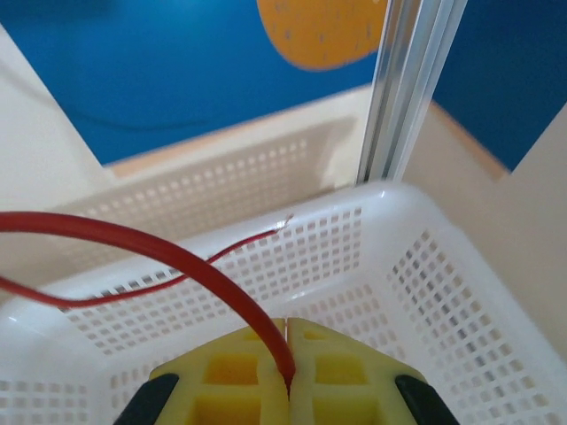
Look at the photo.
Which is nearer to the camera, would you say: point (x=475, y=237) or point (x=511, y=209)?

Point (x=511, y=209)

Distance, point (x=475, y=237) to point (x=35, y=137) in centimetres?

37 cm

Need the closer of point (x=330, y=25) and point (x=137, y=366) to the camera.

Point (x=330, y=25)

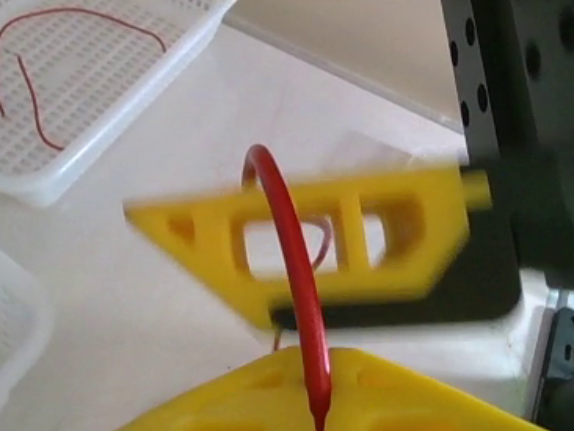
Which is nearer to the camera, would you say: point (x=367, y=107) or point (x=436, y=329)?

Point (x=436, y=329)

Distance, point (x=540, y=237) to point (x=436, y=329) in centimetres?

2 cm

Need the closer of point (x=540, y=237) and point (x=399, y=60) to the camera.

Point (x=540, y=237)

